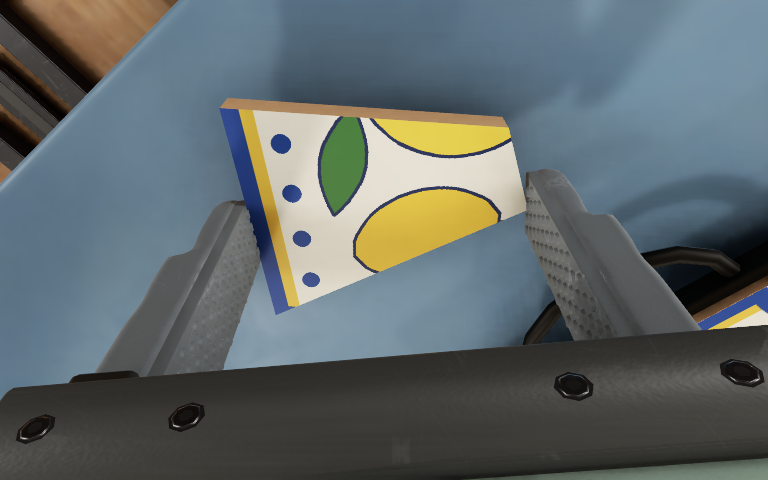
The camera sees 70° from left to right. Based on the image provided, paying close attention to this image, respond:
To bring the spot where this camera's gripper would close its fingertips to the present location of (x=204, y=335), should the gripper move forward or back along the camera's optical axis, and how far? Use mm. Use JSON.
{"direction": "back", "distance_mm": 45}

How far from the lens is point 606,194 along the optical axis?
0.188 m

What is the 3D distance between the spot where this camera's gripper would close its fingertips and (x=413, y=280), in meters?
0.049

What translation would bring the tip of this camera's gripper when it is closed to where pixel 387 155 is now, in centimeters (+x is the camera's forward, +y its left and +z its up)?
(-1.5, 0.0, 1.6)

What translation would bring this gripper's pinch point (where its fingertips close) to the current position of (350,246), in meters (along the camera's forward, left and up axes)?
(0.000, 0.011, -0.009)

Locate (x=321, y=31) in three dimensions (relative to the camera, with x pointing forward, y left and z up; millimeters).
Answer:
(160, 18, 61)

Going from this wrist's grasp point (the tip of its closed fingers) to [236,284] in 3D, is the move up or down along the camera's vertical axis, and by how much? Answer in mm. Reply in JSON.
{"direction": "down", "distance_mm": 19}

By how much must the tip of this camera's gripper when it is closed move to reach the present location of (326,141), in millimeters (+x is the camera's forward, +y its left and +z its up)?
(-17, 17, 19)

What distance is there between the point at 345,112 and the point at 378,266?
0.158 feet

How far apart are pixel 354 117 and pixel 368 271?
0.049 metres

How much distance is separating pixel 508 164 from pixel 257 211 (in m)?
0.072

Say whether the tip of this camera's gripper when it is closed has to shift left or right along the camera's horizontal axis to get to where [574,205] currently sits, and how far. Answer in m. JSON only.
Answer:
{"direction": "right", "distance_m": 0.046}

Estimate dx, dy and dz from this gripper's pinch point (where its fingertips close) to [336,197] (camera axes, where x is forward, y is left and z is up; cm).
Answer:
(-0.8, 1.5, 0.5)

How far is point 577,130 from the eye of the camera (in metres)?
0.176

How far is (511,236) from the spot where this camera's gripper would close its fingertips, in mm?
55

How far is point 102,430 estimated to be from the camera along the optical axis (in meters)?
0.072

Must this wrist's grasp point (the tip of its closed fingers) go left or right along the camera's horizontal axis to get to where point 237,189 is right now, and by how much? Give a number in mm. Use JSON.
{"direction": "left", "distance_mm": 51}

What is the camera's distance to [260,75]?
167mm

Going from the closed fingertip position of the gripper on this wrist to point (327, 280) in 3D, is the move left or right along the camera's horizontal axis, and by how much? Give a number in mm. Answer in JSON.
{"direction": "left", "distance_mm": 19}

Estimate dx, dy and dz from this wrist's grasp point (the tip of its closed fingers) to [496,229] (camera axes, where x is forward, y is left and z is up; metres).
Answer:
(0.031, -0.039, -0.004)
